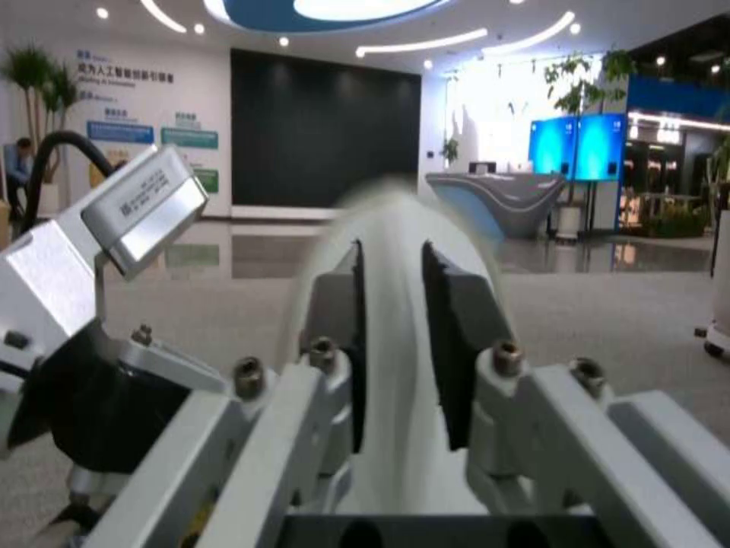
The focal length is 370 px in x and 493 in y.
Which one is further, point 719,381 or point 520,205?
point 520,205

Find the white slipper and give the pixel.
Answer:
[395,252]

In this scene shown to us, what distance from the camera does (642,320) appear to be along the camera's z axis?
6.588 feet

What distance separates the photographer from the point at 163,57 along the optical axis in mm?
5109

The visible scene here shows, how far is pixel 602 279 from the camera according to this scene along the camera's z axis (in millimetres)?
3045

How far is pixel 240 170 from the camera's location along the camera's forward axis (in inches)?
209.72

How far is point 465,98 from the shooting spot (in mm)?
5620

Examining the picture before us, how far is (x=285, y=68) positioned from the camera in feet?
17.592

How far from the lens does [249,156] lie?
5.352 m

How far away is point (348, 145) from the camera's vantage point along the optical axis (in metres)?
5.534

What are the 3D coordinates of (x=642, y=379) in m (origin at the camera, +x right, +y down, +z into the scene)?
(1.008, 0.284, 1.312)

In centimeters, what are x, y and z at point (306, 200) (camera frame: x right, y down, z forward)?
(-87.2, -83.6, 544.9)

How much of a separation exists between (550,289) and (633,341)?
38.44 inches

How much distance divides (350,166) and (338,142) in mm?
318

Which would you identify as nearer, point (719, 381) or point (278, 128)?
point (719, 381)

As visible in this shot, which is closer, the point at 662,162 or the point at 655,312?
the point at 655,312

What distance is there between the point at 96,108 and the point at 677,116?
816.9cm

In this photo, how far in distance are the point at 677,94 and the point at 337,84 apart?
4942 millimetres
